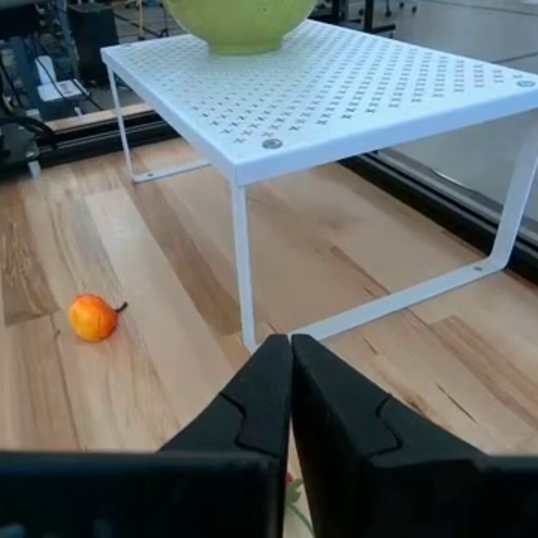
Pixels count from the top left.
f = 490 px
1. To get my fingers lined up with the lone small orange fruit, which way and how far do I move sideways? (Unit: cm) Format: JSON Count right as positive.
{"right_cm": -11.6}
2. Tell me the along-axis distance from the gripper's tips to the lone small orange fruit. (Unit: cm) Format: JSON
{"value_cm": 19.7}
